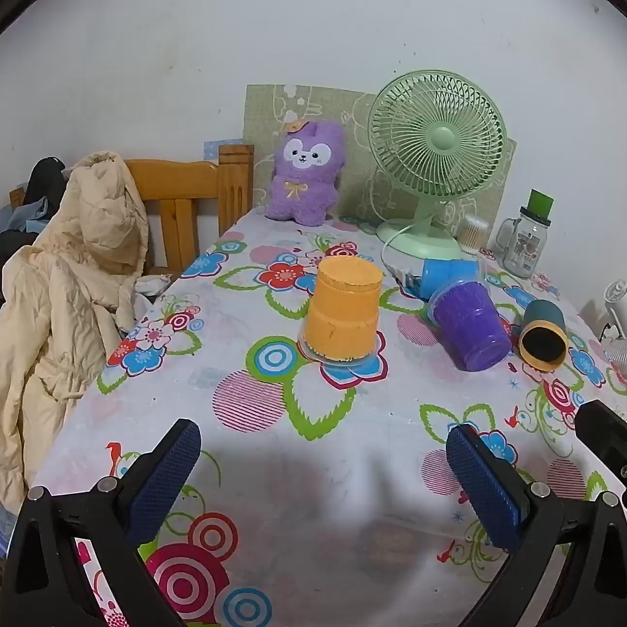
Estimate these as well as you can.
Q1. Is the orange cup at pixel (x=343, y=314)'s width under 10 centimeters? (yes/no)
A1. yes

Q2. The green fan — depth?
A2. 32.1 centimeters

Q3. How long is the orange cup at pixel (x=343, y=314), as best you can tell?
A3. 9.0 centimeters

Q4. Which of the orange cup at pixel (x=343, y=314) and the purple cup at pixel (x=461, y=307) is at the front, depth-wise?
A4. the orange cup

